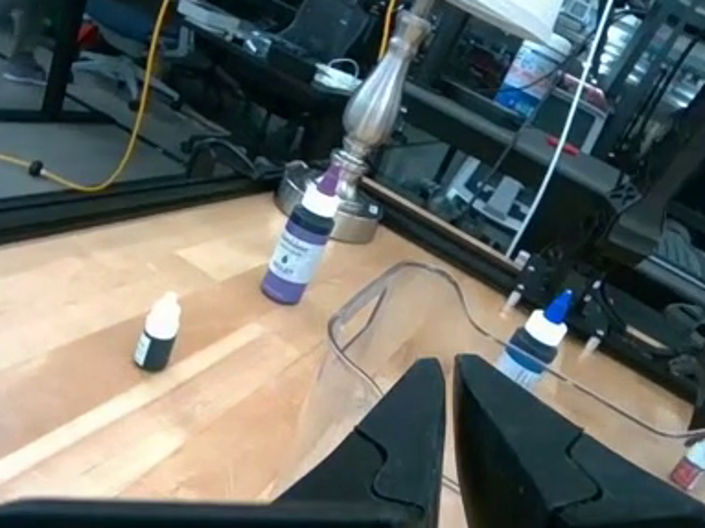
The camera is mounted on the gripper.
Q1. Tell me how far into the scene the white cap seen at 161,326 sits, measured from the camera. In cm, please. Round it.
A1. About 34 centimetres.

Q2. Is the white cap seen at 161,326 left or right of the robot hand?
A2. Left.

Q3. what's the side-to-side gap from the fingers to the blue bottle seen at 304,240
In cm, please. Round it.
A3. Left: 7 centimetres.

